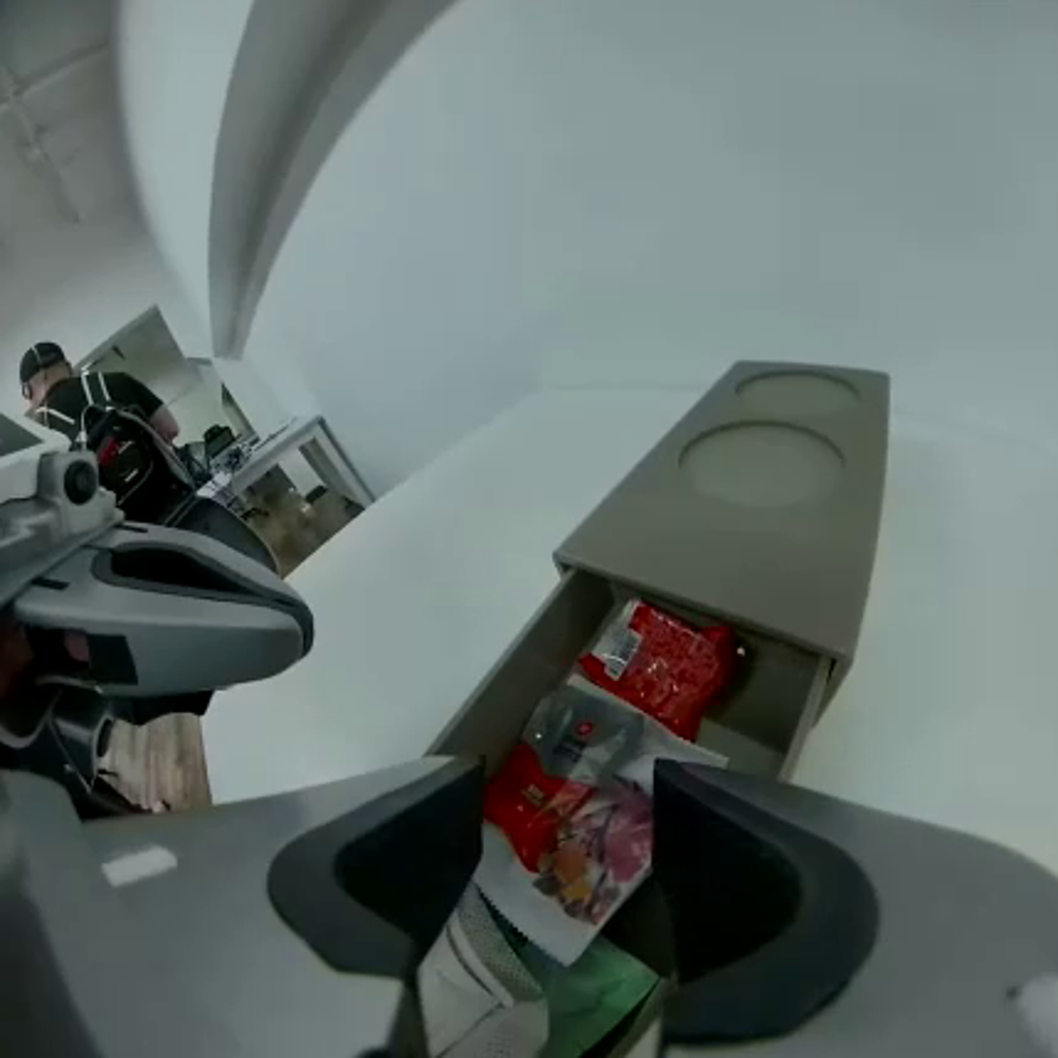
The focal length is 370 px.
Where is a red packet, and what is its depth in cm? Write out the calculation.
Position in the image: (657, 669)
Edge pixels: (608, 624), (721, 694)
Size in pixels = √((721 − 608)² + (694 − 624)²) = 133 px
Physical size ≈ 5.9 cm
Depth = focal length × physical size ÷ size in pixels = 370 × 5.9 ÷ 133 = 16.4 cm
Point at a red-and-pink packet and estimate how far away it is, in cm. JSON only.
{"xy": [578, 847], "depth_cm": 11.4}
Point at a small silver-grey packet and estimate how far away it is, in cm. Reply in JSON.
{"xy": [578, 738], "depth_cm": 14.4}
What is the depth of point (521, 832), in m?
0.123
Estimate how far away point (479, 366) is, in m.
0.615
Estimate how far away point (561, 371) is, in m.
0.512
